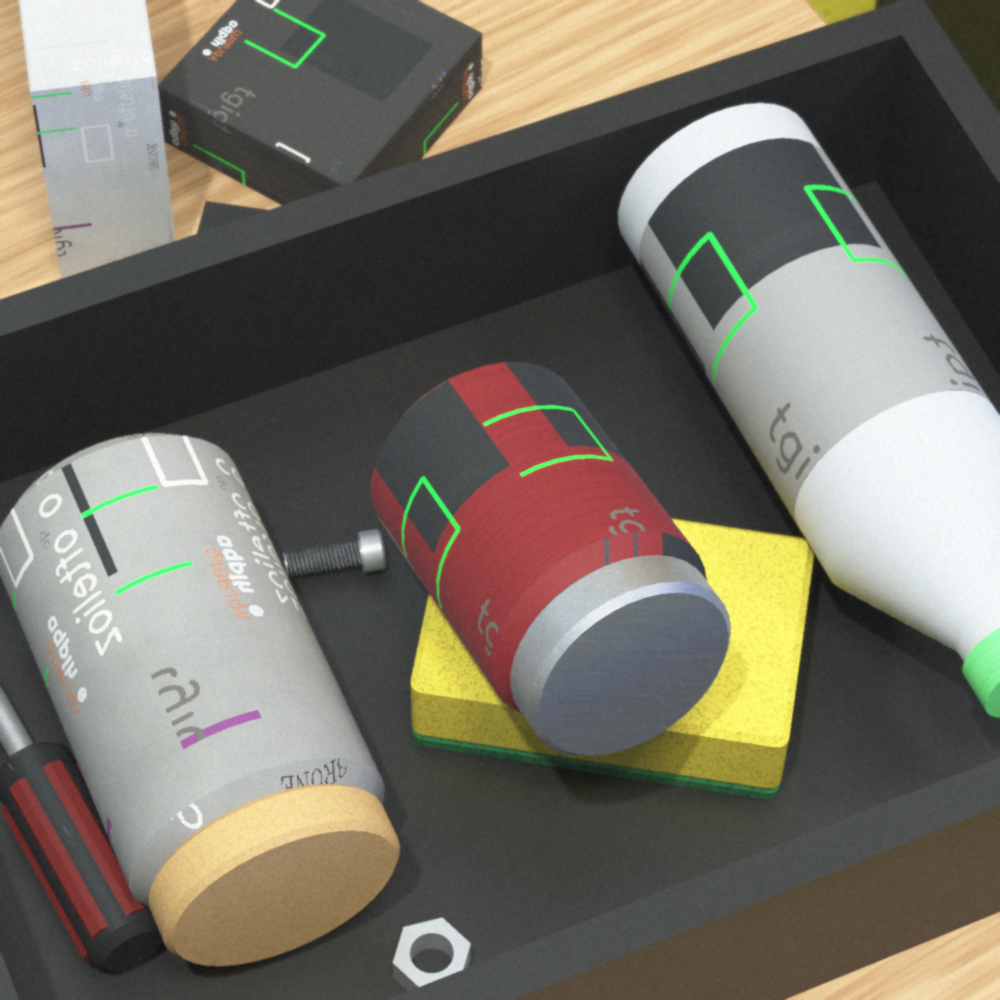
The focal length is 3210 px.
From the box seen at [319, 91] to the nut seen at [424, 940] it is 292 millimeters.
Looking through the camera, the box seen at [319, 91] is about 1035 millimeters away.
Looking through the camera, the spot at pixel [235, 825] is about 839 millimeters away.
